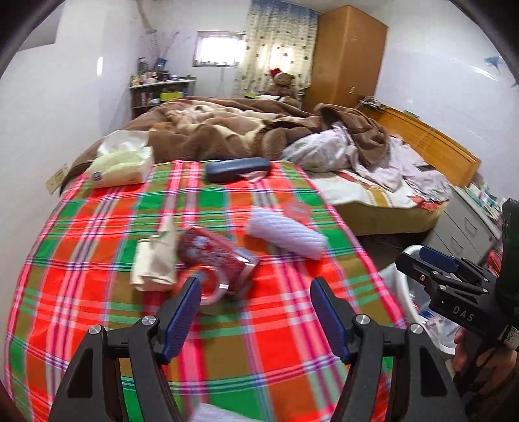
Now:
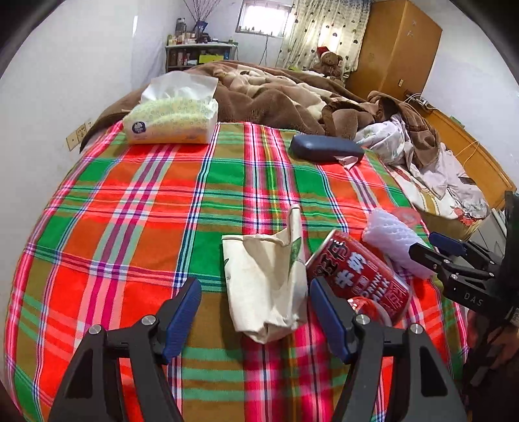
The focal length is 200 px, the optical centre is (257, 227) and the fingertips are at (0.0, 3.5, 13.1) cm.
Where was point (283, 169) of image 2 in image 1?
[191, 193]
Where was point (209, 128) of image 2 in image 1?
[143, 171]
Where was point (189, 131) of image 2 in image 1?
[130, 175]
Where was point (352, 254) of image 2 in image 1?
[197, 237]
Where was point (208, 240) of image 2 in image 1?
[133, 244]
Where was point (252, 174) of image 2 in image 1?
[168, 200]
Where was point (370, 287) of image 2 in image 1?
[212, 257]
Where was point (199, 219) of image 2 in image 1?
[130, 233]
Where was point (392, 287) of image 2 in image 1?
[230, 256]
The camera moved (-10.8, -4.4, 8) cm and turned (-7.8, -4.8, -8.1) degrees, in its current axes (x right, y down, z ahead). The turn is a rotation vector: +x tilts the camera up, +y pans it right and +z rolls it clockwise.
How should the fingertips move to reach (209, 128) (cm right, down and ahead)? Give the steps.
Match in image 1: (143, 171)
Lens distortion: too large to triangulate
Estimated depth ≈ 25.1 cm
Right of the camera ≈ -6.7 cm
Down from the camera ≈ -14.0 cm
Offset = (right, down, depth) − fingertips = (-6.7, -14.0, 25.1) − (0.0, 3.5, 13.1) = (-6.7, -17.5, 12.0) cm
Is that point where the fingertips would close? no
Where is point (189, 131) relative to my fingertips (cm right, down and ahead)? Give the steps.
Match in image 1: (130, 175)
Lens distortion: too large to triangulate
Estimated depth ≈ 24.3 cm
Right of the camera ≈ -9.3 cm
Down from the camera ≈ -13.4 cm
Offset = (right, down, depth) − fingertips = (-9.3, -13.4, 24.3) − (0.0, 3.5, 13.1) = (-9.3, -16.9, 11.2) cm
Is that point where the fingertips would close? no
